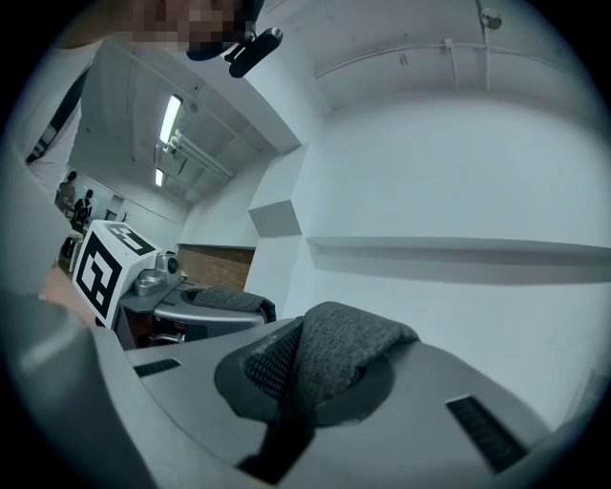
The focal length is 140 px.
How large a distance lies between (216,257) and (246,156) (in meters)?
2.047

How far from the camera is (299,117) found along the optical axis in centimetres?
93.9

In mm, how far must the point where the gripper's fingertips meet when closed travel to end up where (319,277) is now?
812

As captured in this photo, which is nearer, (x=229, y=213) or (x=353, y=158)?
(x=353, y=158)

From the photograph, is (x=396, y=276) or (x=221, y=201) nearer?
(x=396, y=276)

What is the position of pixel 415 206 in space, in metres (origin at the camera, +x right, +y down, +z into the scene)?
(0.517, -0.179, 0.571)

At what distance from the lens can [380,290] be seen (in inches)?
26.38

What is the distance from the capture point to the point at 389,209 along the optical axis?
640 millimetres

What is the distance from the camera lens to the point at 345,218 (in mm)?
763

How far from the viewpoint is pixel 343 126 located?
1147 millimetres

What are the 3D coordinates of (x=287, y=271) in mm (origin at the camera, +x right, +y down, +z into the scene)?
(-103, 156, 826)

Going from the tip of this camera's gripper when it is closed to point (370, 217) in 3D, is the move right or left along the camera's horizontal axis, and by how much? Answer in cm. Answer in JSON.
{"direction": "right", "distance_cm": 33.5}

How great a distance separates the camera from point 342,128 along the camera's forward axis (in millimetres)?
1137

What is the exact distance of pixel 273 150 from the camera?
2001mm

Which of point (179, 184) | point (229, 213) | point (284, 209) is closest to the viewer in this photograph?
point (284, 209)

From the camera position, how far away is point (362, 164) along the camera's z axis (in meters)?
0.843

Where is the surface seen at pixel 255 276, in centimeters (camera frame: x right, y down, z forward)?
(-36.4, 22.9, 100.4)

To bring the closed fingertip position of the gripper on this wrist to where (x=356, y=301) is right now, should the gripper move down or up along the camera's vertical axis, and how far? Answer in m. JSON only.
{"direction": "down", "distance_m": 0.249}

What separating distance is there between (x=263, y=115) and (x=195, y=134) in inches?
113.43

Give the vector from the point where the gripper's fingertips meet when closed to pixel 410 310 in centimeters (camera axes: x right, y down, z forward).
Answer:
(50.2, 25.7, 45.0)

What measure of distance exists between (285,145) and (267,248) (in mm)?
827

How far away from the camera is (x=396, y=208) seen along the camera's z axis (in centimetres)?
62.2

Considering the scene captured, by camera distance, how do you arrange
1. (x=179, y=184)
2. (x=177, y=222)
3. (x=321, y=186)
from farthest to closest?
1. (x=177, y=222)
2. (x=179, y=184)
3. (x=321, y=186)

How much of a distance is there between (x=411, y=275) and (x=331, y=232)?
46.7 cm

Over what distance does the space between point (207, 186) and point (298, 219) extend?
4.606 m

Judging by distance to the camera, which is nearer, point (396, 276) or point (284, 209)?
point (396, 276)

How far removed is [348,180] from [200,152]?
9.938 feet
